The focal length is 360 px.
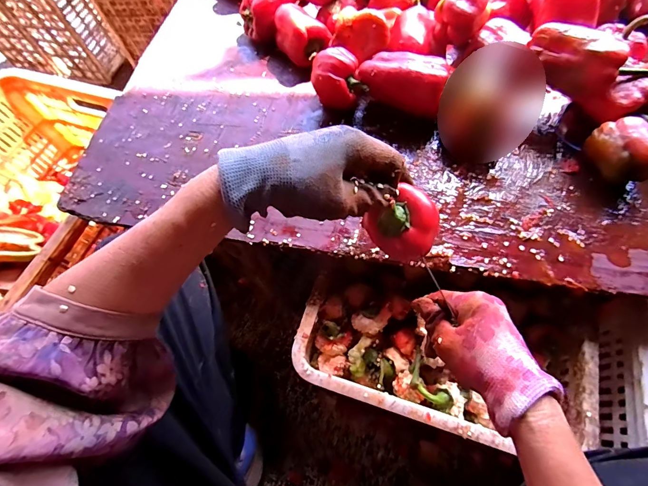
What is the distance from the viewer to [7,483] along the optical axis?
8.06 inches

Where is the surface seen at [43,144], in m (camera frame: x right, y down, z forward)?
(-0.604, -0.215, 0.811)

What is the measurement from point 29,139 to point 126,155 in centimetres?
44.5

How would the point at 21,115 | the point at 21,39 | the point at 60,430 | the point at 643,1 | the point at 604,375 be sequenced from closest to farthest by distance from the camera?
1. the point at 60,430
2. the point at 604,375
3. the point at 643,1
4. the point at 21,115
5. the point at 21,39

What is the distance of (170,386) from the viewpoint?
0.310 metres

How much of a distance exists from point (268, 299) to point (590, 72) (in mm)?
644

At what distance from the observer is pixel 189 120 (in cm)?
53.3

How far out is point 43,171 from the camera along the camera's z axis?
32.81 inches

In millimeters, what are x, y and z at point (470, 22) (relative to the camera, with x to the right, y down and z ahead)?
(196, -293, 457)

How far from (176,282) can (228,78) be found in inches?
16.48

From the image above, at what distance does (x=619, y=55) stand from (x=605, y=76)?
2.5cm

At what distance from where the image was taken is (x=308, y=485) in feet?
2.039

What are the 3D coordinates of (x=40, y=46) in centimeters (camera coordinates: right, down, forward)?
(-80.0, -55.9, 106.1)

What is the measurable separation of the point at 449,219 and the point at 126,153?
17.52 inches

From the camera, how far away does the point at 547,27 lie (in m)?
0.427

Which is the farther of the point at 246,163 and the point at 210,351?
the point at 210,351

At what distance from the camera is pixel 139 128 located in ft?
1.754

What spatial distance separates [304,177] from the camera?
0.769 feet

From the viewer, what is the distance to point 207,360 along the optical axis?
1.309 feet

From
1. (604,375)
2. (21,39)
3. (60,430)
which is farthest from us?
(21,39)

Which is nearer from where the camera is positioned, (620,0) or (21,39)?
(620,0)

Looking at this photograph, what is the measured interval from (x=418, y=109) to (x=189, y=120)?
32.8 centimetres
